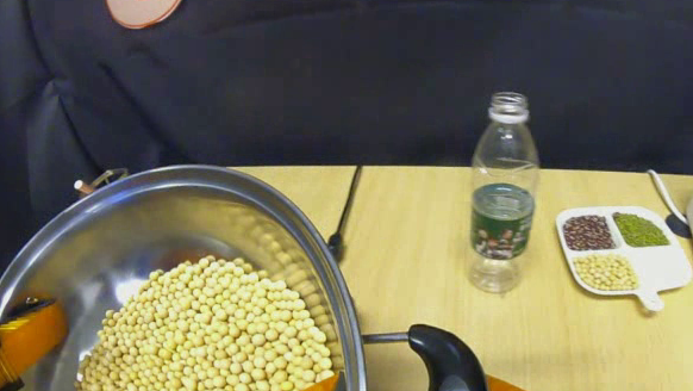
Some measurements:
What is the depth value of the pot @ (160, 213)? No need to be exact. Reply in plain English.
From the look of it, the pot @ (160, 213) is 0.22 m from the camera.

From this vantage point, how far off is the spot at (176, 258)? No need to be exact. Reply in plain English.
From the lens, the spot at (176, 258) is about 0.23 m away.

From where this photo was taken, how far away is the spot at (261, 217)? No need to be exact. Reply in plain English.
The distance from the camera to the spot at (261, 217) is 0.19 m.

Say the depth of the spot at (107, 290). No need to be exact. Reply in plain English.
Relative to the camera, the spot at (107, 290) sits at a depth of 0.22 m.

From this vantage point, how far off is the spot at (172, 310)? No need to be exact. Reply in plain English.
The picture puts the spot at (172, 310) at a depth of 0.20 m.

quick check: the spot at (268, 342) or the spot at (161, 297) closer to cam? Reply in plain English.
Out of the spot at (268, 342) and the spot at (161, 297), closest to the camera is the spot at (268, 342).

